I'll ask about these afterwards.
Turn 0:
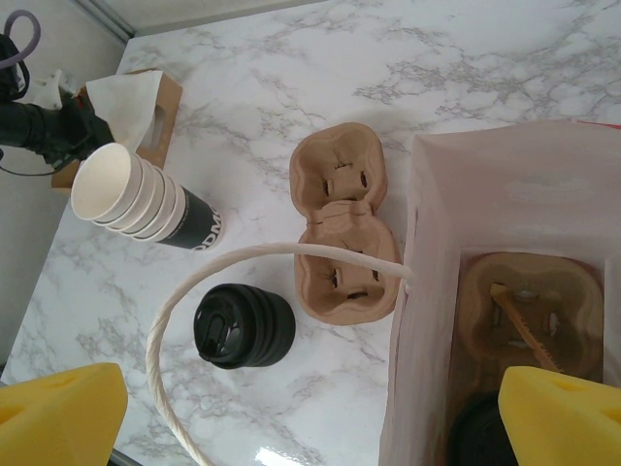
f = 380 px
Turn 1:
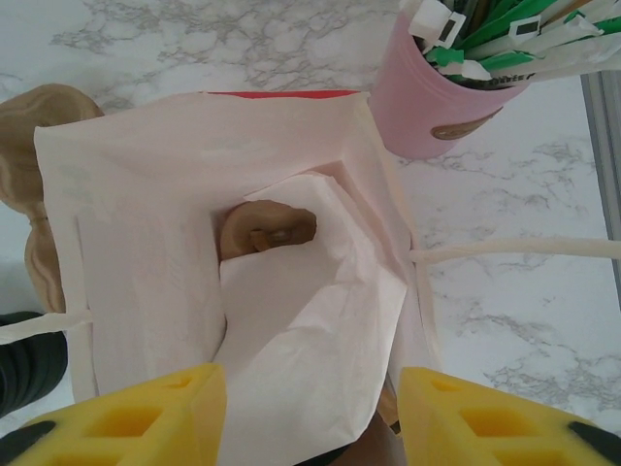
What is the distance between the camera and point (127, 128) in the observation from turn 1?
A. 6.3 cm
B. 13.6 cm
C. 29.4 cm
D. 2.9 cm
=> B
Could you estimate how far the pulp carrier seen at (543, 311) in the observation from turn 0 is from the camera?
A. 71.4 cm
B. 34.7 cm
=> B
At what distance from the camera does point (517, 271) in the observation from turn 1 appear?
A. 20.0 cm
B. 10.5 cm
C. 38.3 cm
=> C
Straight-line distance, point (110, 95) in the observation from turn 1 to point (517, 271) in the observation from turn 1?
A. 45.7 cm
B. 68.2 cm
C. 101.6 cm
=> A
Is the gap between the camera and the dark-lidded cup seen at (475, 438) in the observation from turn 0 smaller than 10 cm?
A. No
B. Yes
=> A
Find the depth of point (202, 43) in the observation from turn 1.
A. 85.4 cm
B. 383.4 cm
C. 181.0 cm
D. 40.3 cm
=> D
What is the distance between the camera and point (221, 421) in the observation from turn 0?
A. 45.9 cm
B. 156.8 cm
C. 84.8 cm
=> A
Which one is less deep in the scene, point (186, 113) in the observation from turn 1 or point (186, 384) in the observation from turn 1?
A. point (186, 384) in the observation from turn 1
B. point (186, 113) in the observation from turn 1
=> A
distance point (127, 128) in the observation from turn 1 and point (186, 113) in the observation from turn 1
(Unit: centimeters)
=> 2.2 cm
